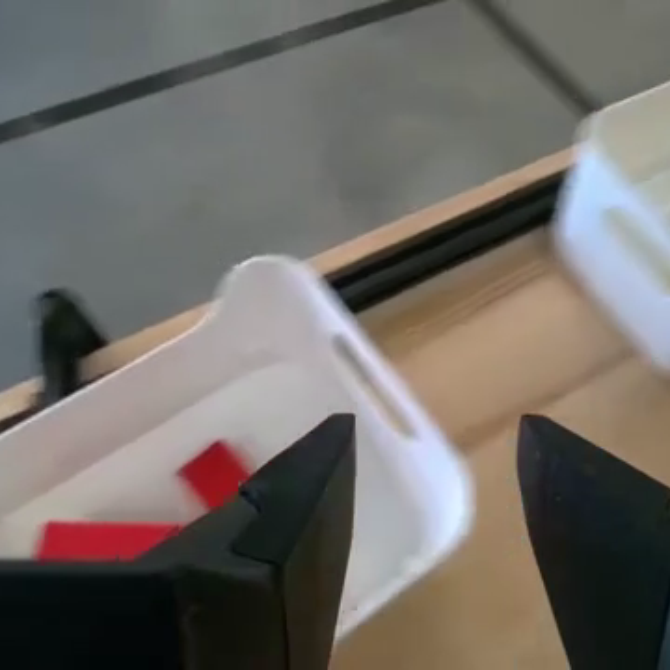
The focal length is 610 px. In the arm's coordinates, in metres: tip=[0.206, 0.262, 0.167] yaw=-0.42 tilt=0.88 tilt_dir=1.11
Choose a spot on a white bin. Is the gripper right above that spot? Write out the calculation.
White bin: pixel (350, 382)
Where the gripper would land: (406, 562)
Error right in the image: about -0.022 m
Error up in the image: about 0.086 m
Image right, in the arm's axes = (cos(yaw), sin(yaw)) = (cos(-0.42), sin(-0.42)) = (0.913, -0.408)
Image up, in the arm's axes = (-sin(yaw), cos(yaw)) = (0.408, 0.913)
Move = error right * image right + error up * image up = -0.022 * (0.913, -0.408) + 0.086 * (0.408, 0.913) = (0.015, 0.087) m
New position = tip + move = (0.206, 0.262) + (0.015, 0.087) = (0.221, 0.349) m
Length of the move = sqrt(0.015^2 + 0.087^2) = 0.088 m
Lined up (within 0.02 m)? 0.088 >= 0.02, so no
